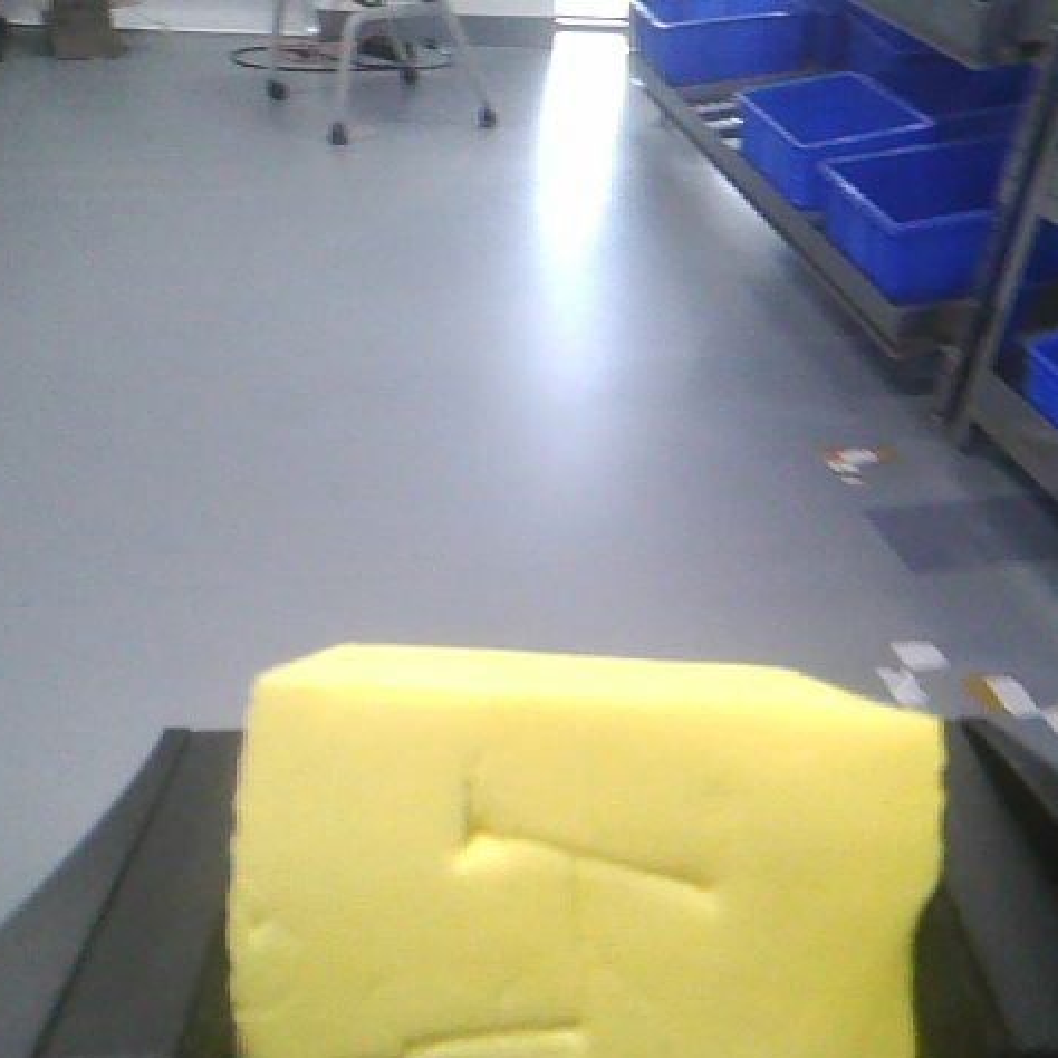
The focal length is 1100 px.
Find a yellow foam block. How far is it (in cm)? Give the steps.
Location: (514, 860)
Edges: (235, 858), (938, 858)
Span in pixels = 938 - 235 = 703 px
True span ~ 5.5 cm
Depth = focal length * true span / span in pixels = 1100 * 5.5 / 703 = 8.6 cm
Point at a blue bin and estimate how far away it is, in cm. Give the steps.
Location: (811, 121)
Edges: (758, 167), (881, 87)
Span in pixels = sqrt((881 - 758)**2 + (167 - 87)**2) = 147 px
True span ~ 35.7 cm
Depth = focal length * true span / span in pixels = 1100 * 35.7 / 147 = 267.1 cm
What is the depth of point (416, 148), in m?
3.232
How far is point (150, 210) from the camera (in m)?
2.721
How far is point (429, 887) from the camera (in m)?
0.083
